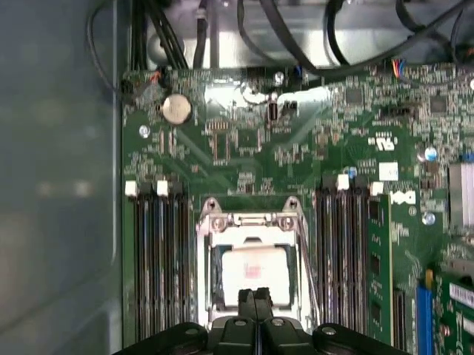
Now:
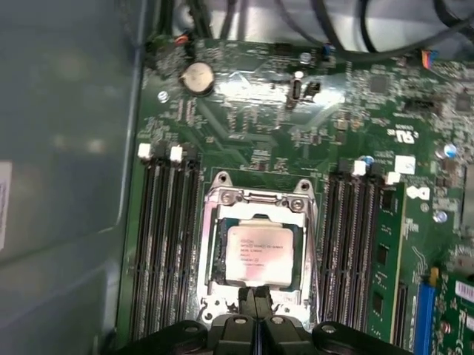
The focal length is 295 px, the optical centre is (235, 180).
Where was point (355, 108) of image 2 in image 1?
[333, 121]
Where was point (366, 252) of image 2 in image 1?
[360, 262]
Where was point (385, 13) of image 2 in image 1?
[353, 24]
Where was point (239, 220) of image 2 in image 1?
[232, 245]
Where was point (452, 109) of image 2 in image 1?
[428, 111]
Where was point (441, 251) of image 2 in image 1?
[434, 251]
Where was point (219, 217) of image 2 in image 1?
[212, 244]
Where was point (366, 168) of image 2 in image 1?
[350, 181]
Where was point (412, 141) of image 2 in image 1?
[392, 148]
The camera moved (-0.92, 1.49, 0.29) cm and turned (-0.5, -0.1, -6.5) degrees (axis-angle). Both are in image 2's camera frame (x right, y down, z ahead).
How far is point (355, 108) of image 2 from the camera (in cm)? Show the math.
In image 1: (333, 121)
Lens distortion: small
Corrected for the turn = (333, 121) rotated by (0.5, 0.1, 6.5) degrees = (340, 130)
Disparity in y = 130 - 108 = 22 px
Pixels from centre = 130 - 180 = -50 px
Depth = (focal length * move down - pixels from centre * move ahead) / disparity = (295 * 1.49 - (-50) * 0.29) / 22 = (439.55 - (-14.5)) / 22 = 454.05 / 22 = 20.6 cm
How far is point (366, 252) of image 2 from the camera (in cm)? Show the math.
In image 1: (360, 262)
Lens distortion: small
Corrected for the turn = (360, 262) rotated by (0.5, 0.1, 6.5) degrees = (350, 273)
Disparity in y = 273 - 252 = 21 px
Pixels from centre = 273 - 180 = 93 px
Depth = (focal length * move down - pixels from centre * move ahead) / disparity = (295 * 1.49 - 93 * 0.29) / 21 = (439.55 - 26.97) / 21 = 412.58 / 21 = 19.6 cm
